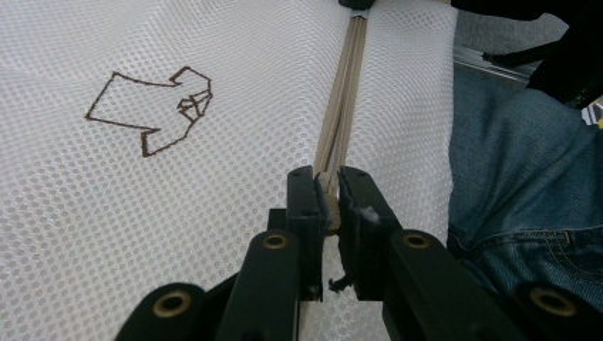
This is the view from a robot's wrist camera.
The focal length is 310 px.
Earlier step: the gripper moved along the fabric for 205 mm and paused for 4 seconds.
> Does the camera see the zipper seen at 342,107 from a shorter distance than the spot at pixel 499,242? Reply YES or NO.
YES
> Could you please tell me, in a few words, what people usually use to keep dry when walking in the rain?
An umbrella or raincoat
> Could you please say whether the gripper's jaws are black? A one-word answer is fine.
Yes
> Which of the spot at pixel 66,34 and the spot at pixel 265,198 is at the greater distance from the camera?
the spot at pixel 66,34
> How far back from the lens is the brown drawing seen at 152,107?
175mm
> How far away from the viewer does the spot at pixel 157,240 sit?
145mm
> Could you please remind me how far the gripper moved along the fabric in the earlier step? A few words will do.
205 mm
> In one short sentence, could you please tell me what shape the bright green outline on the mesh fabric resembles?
The outline is brown rather than green, and it resembles an arrow.
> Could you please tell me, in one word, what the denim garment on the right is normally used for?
Wearing
